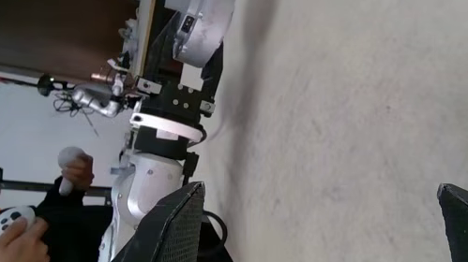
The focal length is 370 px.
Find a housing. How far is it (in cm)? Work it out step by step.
Pixel: (204, 5)
Endpoints: (183, 9), (227, 28)
Apparent size = sqrt((227 - 183)^2 + (28 - 9)^2) = 48 px
Physical size ≈ 4.1 cm
Depth = focal length * physical size / apparent size = 370 * 4.1 / 48 = 31.6 cm
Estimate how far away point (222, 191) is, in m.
0.377
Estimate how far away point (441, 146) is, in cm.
15.7
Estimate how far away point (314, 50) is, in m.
0.265
